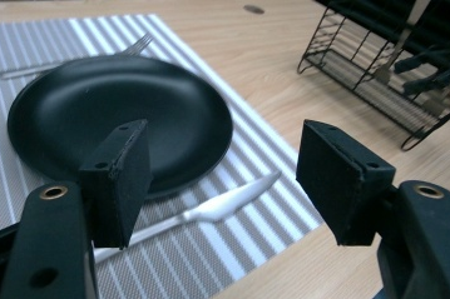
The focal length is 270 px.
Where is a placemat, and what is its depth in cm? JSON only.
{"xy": [182, 265], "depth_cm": 21.0}
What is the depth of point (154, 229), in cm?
22.1
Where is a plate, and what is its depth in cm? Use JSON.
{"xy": [100, 91], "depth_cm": 31.4}
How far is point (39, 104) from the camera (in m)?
0.272
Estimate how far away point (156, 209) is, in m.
0.237
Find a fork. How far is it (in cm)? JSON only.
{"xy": [6, 74], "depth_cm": 31.9}
